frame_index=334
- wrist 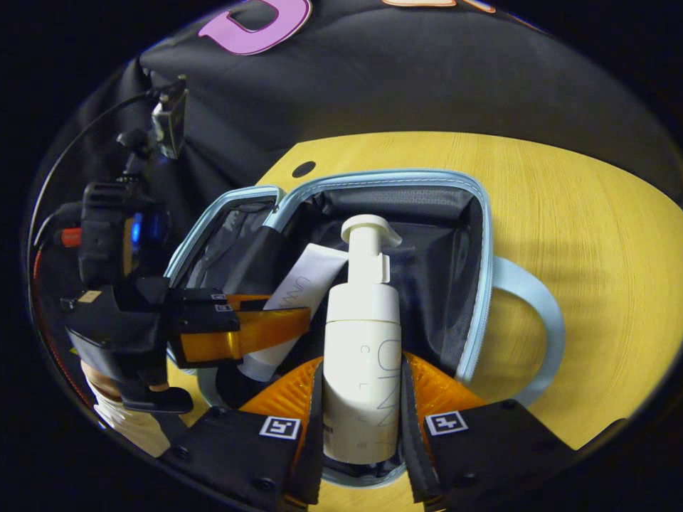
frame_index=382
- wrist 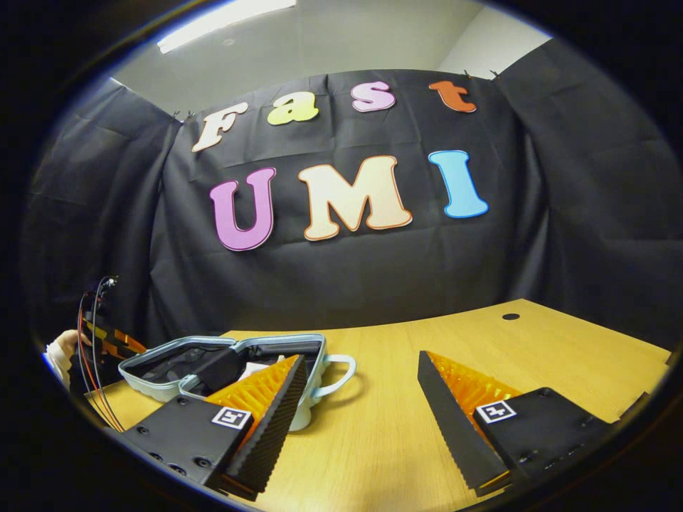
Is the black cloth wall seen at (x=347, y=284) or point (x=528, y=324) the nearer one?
point (x=528, y=324)
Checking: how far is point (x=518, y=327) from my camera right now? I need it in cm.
50.3 cm
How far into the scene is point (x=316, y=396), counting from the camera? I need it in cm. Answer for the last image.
31.8 cm
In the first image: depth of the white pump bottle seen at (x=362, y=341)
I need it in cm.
11.2 cm
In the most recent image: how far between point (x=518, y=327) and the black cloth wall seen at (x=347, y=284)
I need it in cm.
62.4 cm
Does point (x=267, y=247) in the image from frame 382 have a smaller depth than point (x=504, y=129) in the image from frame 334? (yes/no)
no
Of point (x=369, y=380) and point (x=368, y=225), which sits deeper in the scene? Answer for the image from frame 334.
point (x=368, y=225)
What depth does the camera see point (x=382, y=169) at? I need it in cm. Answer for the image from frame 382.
84.0 cm
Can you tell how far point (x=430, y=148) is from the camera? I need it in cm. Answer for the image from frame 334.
41.9 cm
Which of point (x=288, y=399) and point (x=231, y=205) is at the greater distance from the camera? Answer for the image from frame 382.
point (x=231, y=205)
